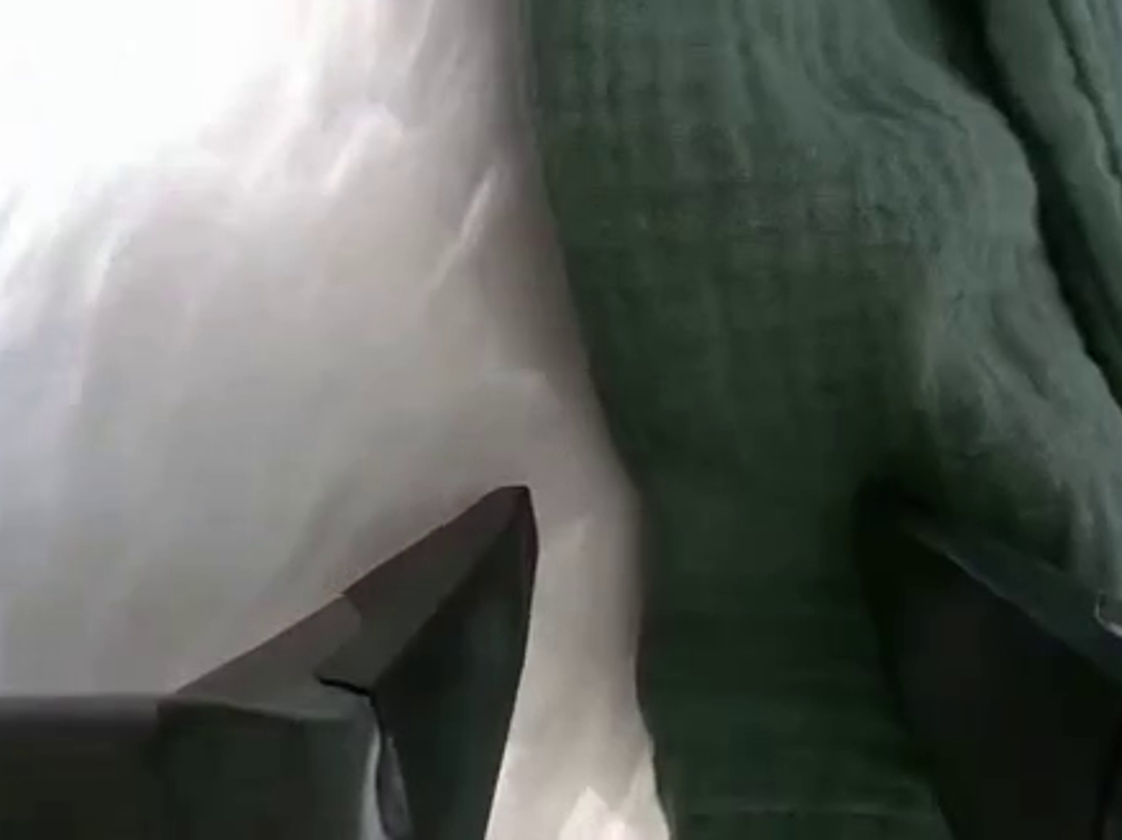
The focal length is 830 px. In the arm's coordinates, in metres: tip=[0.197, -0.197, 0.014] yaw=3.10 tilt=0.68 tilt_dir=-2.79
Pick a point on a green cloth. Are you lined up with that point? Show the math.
Green cloth: at (941, 144)
Where the gripper would land if lowered straight down: (690, 531)
Error right in the picture: about 0.026 m
Error up in the picture: about 0.050 m
Picture right, in the arm's axes = (cos(yaw), sin(yaw)) = (cos(3.10), sin(3.10)) = (-0.999, 0.042)
Picture up, in the arm's axes = (-sin(yaw), cos(yaw)) = (-0.042, -0.999)
Move = error right * picture right + error up * picture up = 0.026 * (-0.999, 0.042) + 0.050 * (-0.042, -0.999) = (-0.028, -0.049) m
Target = tip + move = (0.197, -0.197) + (-0.028, -0.049) = (0.169, -0.246) m
Distance to move = sqrt((-0.028)^2 + (-0.049)^2) = 0.056 m
Lined up (within 0.02 m)? 0.056 >= 0.02, so no
